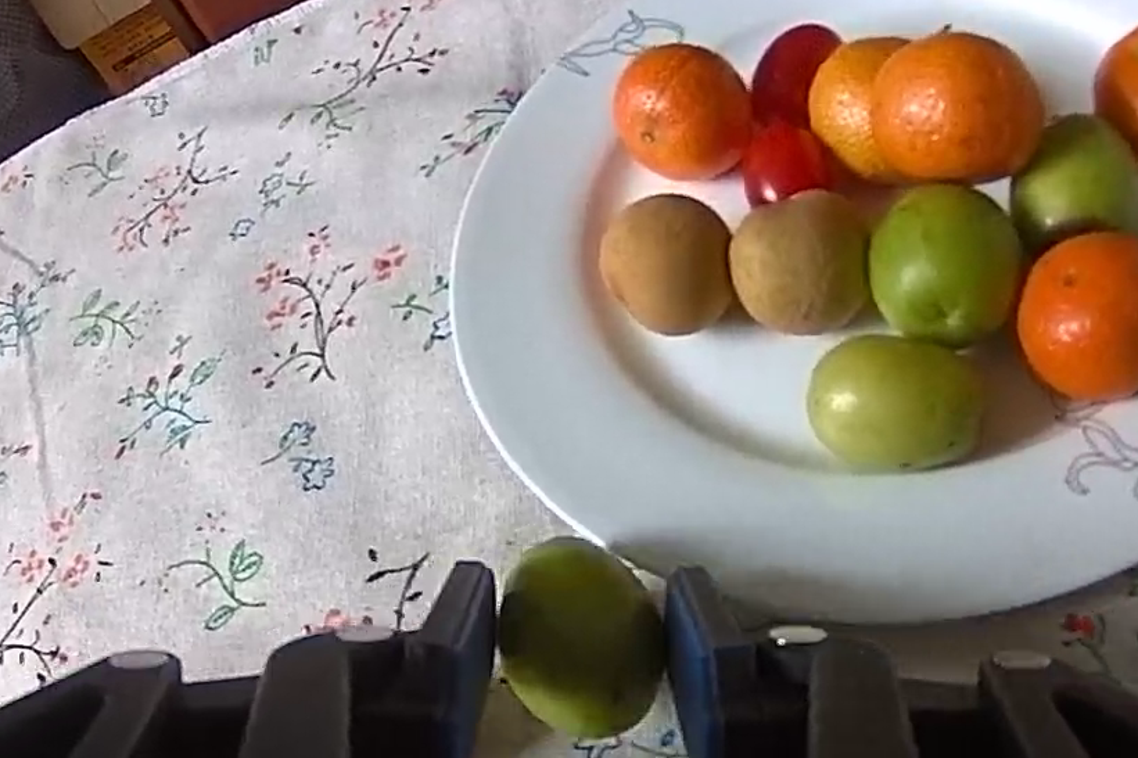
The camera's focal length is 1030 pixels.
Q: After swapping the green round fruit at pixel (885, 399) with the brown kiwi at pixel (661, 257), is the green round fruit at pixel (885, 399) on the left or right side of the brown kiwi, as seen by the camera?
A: left
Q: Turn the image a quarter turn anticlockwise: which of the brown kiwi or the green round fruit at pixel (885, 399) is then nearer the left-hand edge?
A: the brown kiwi
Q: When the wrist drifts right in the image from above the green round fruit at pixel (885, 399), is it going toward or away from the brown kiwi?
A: away from
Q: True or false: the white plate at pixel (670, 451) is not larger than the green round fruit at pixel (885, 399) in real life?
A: false
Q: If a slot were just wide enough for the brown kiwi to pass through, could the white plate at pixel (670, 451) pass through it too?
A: no
